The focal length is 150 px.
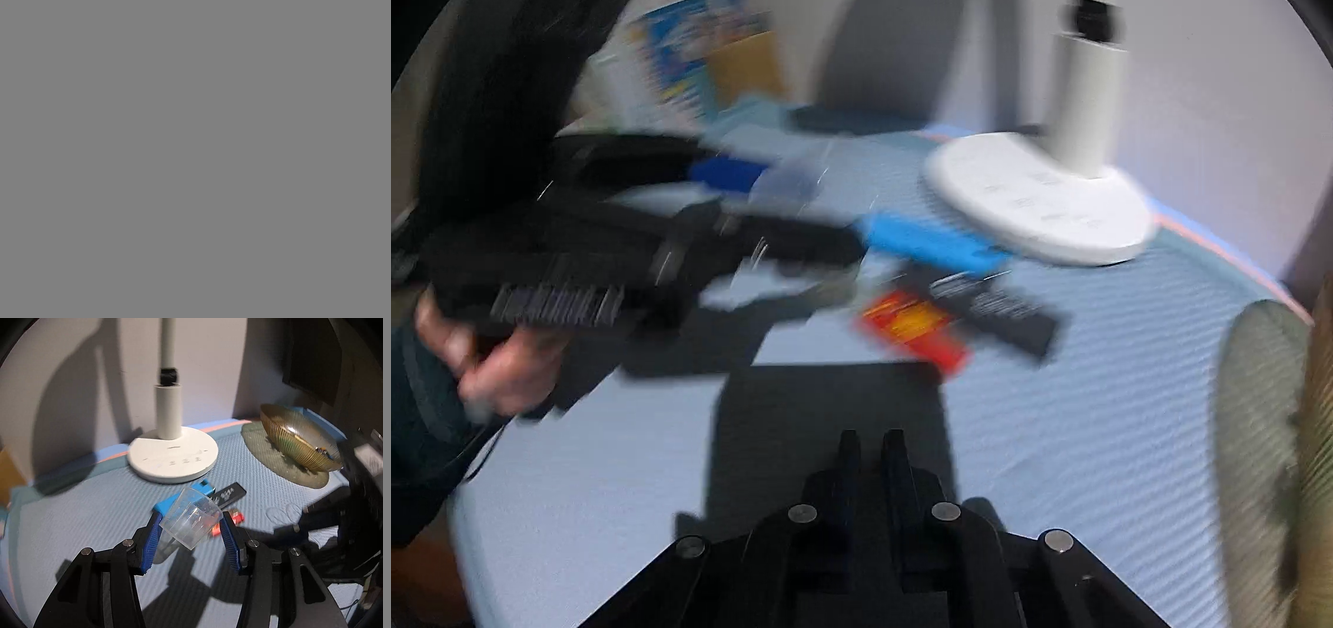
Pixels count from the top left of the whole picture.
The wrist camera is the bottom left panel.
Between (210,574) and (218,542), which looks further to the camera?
(218,542)

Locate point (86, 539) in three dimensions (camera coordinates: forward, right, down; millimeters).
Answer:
(135, -126, 75)

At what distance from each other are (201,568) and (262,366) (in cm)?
52.7

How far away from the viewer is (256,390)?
0.382 meters

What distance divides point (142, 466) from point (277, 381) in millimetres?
559

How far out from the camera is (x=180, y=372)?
0.827 ft

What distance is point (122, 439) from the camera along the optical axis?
0.293 m

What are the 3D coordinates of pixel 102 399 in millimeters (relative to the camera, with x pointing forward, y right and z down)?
(213, -166, -148)

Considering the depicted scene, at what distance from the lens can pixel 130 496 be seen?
0.187 meters

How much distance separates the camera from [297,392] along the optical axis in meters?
0.493

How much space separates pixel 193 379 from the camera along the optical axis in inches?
10.90

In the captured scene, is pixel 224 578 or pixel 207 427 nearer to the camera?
pixel 224 578

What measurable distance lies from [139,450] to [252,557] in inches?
8.93

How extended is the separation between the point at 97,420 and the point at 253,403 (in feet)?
1.493

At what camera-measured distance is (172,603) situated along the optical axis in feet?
0.333

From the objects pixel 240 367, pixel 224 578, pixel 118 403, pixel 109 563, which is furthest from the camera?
pixel 240 367

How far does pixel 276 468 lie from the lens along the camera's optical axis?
9.71 inches
